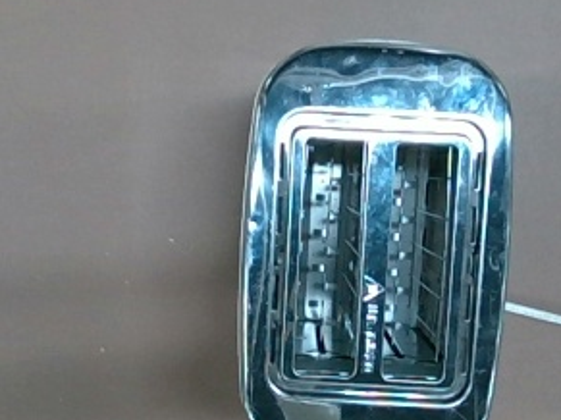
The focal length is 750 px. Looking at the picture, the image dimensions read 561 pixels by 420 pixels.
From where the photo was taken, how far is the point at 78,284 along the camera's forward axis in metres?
0.62

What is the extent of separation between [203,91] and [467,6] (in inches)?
8.75

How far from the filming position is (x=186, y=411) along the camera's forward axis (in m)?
0.62

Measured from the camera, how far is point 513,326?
611 millimetres

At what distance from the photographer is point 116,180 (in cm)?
61.1

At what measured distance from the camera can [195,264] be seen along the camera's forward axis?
2.012 feet

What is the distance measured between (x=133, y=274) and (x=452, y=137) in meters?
0.30

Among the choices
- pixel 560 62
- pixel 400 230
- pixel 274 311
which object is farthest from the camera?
pixel 560 62

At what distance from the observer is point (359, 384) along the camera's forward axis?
1.434 ft

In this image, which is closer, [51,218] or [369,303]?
[369,303]

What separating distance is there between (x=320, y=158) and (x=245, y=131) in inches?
5.98

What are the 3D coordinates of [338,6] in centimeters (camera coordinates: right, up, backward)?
(4.6, 16.3, -60.0)

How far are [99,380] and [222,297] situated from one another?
0.412 feet

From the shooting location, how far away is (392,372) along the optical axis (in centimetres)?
44.5

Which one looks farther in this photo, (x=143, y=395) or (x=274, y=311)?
(x=143, y=395)

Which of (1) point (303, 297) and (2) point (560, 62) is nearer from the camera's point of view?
(1) point (303, 297)

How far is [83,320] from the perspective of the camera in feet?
2.03

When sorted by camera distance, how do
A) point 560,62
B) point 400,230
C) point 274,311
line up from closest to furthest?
point 274,311 → point 400,230 → point 560,62

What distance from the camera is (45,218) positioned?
61.4 centimetres

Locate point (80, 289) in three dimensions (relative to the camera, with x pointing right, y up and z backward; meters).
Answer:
(-0.166, -0.066, -0.616)

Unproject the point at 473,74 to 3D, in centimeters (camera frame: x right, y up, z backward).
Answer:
(10.9, 7.7, -42.3)

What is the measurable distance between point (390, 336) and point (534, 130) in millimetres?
237

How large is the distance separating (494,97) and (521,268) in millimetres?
230
